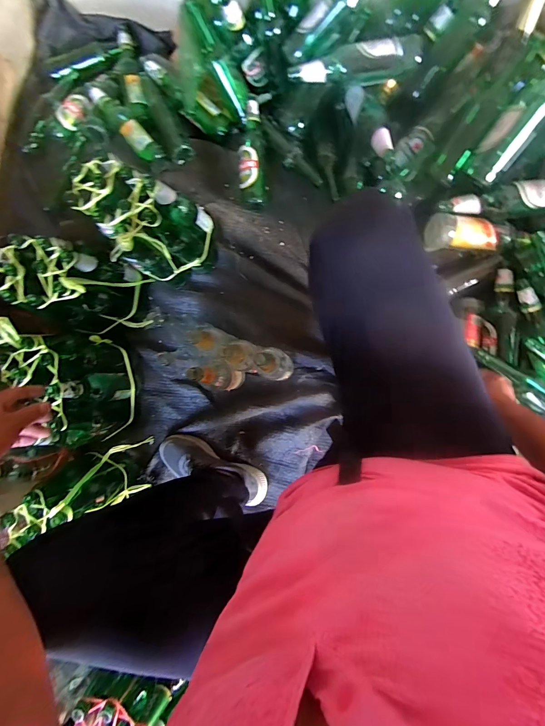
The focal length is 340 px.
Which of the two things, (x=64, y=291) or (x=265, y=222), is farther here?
(x=265, y=222)

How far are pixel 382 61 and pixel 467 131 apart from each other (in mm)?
229

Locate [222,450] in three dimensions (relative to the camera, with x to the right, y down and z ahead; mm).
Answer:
(-129, 227, 888)

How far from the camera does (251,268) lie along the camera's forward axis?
34.72 inches

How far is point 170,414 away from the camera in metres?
0.905

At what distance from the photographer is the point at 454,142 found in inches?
28.27

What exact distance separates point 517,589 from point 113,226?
2.524 ft

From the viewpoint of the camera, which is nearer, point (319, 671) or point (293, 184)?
point (319, 671)

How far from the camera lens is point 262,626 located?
10.30 inches

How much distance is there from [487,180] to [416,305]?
1.518 feet

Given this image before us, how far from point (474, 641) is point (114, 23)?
1435mm

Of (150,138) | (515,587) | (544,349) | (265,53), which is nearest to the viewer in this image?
(515,587)

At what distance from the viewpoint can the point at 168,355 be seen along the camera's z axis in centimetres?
66.0

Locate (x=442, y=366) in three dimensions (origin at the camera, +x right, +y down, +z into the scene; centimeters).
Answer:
(21.6, 0.4, 43.5)

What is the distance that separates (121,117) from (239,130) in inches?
12.32

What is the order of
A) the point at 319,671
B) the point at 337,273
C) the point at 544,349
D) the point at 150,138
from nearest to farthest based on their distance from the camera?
the point at 319,671 → the point at 337,273 → the point at 544,349 → the point at 150,138

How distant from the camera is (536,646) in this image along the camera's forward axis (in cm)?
14.8

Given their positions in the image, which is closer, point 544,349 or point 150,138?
point 544,349

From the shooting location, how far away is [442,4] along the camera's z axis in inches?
26.48

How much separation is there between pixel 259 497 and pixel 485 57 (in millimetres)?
1060

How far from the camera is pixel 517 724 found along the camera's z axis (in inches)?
5.11

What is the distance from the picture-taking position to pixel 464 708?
0.143 m

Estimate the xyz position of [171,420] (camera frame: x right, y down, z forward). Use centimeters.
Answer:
(-26.7, 15.3, 90.8)
